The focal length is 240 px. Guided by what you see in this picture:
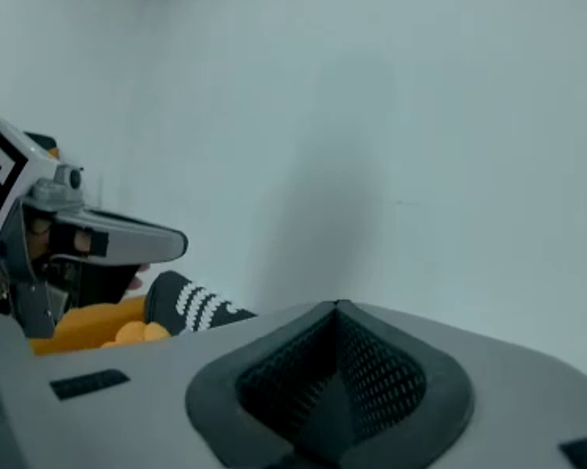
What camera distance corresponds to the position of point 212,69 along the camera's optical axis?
765 mm

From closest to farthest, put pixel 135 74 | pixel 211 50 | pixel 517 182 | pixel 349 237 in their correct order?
pixel 517 182, pixel 349 237, pixel 211 50, pixel 135 74

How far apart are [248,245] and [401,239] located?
426mm

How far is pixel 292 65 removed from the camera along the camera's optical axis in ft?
1.872

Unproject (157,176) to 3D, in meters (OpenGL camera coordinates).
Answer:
(-0.609, 0.233, -0.987)

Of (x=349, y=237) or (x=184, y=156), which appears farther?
(x=184, y=156)

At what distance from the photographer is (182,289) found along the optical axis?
0.826 metres

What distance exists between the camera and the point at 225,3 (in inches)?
28.79

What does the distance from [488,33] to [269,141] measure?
62.7 centimetres

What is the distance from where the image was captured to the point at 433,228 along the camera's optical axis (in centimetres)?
42.7

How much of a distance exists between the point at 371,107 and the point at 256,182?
375mm

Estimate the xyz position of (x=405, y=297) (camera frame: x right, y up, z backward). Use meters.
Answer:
(0.234, -0.143, -0.475)

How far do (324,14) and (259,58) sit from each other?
24.9 cm

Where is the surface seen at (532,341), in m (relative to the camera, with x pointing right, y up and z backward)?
(0.467, -0.252, -0.331)

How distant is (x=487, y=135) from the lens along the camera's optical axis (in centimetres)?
34.0

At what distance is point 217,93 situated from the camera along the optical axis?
0.748 m

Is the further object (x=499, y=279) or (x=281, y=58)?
(x=281, y=58)

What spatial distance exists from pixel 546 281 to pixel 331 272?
0.466 meters

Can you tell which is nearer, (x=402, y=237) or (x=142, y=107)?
(x=402, y=237)

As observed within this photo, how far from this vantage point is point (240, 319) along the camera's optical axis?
2.282ft

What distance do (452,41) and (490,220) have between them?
41.2 cm

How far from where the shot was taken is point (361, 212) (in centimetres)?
50.9

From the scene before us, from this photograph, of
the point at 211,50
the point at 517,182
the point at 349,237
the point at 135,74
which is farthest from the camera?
the point at 135,74
